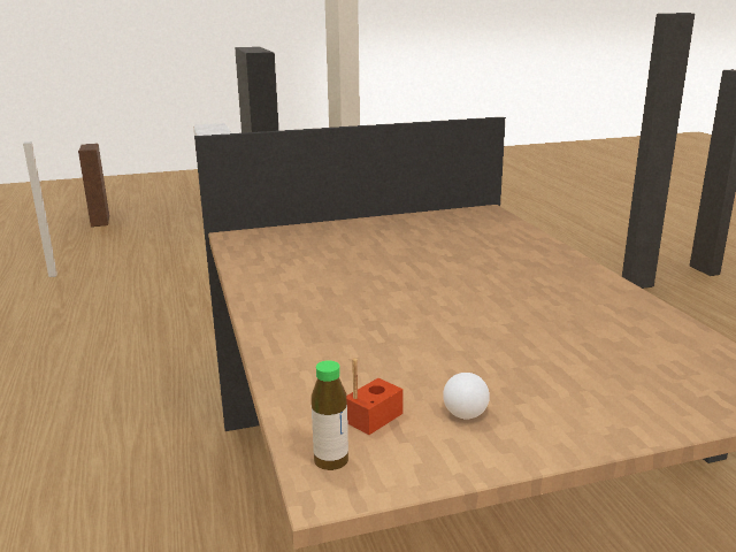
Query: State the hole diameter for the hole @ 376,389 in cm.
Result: 2.4
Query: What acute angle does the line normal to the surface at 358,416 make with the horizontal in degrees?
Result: 0
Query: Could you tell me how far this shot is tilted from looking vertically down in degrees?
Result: 68
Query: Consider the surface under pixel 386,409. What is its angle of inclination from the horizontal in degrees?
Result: 90
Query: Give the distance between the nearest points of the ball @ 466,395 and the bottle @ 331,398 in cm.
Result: 16.1
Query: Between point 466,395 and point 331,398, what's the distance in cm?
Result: 21.3
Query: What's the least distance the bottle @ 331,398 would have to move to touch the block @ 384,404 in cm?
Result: 5.1
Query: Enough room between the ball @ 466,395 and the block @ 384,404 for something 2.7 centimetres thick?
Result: yes
